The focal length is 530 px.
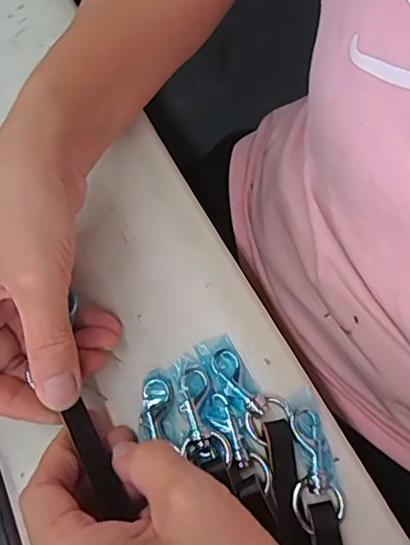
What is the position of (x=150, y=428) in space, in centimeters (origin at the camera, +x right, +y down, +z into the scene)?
(-2.6, 7.2, 26.0)

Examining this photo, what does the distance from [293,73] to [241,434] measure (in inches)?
13.37

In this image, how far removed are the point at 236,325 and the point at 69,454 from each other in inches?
3.89

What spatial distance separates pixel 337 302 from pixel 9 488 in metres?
0.208

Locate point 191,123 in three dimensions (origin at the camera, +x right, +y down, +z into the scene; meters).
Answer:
(-0.012, -0.141, 0.480)

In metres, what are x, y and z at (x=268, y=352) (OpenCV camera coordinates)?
(0.032, 0.038, 0.271)

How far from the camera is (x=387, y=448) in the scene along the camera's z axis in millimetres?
393

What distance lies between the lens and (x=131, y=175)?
305 mm

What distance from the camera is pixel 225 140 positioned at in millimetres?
517

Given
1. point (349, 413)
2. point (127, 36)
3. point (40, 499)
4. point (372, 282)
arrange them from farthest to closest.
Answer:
1. point (349, 413)
2. point (372, 282)
3. point (127, 36)
4. point (40, 499)

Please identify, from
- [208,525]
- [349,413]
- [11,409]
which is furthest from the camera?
[349,413]

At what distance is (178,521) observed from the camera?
0.608 feet

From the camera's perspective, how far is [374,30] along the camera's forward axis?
22.8 centimetres

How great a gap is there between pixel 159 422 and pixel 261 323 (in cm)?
7.0

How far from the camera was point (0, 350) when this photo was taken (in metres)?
0.256

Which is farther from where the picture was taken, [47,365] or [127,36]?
[127,36]

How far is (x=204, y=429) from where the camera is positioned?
0.249 m

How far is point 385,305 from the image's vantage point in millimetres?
306

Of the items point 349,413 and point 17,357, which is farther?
point 349,413

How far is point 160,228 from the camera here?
297mm

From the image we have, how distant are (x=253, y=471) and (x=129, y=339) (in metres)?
0.087

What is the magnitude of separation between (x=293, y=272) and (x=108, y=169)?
15.0 centimetres

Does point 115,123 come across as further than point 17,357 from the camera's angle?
Yes
